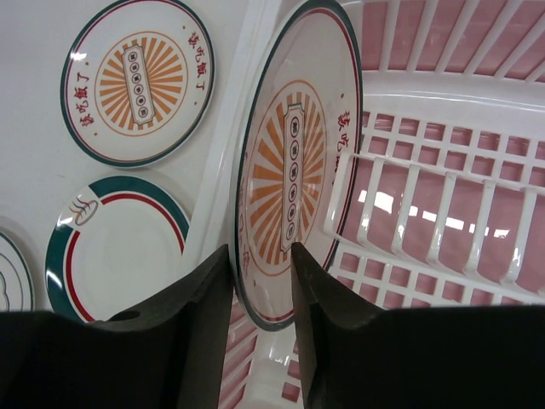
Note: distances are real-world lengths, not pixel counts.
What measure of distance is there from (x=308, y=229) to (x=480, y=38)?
159 mm

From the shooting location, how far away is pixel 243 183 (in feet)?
0.434

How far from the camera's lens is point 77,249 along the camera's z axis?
1.155ft

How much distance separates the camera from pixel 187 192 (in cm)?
33.1

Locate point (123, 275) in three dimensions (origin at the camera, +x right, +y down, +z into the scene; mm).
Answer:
(-152, 69, 336)

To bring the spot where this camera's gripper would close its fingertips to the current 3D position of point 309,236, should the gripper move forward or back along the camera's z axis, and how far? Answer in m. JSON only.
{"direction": "forward", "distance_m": 0.076}

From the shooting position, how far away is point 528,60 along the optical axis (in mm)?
214

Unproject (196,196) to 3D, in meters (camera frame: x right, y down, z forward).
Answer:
(-0.076, -0.010, 0.329)

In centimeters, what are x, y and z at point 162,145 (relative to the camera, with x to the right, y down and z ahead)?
(-11.3, -6.2, 33.9)

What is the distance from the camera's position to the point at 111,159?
0.340 m

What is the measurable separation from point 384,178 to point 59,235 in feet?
1.082

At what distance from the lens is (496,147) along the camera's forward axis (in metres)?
0.255

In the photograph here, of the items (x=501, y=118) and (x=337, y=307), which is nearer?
(x=337, y=307)

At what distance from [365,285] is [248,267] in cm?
15.1

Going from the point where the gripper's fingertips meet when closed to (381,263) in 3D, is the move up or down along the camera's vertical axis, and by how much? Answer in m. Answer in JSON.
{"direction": "down", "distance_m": 0.026}

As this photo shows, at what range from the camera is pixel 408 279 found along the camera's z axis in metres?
0.261

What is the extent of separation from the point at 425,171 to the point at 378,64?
91mm

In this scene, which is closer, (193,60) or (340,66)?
(340,66)

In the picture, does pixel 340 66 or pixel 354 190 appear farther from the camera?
pixel 354 190

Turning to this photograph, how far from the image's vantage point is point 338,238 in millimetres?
269

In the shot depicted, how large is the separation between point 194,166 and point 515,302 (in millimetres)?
291

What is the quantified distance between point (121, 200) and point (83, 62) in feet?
0.525

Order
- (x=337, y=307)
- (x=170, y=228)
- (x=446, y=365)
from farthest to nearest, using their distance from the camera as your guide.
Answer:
(x=170, y=228) > (x=337, y=307) > (x=446, y=365)

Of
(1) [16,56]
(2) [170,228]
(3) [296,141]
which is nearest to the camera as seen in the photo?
(3) [296,141]

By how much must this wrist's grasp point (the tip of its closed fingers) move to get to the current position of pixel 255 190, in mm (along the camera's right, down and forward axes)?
(-3, -26, 0)

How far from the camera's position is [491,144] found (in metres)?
0.256

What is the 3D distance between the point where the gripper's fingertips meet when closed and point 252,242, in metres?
0.008
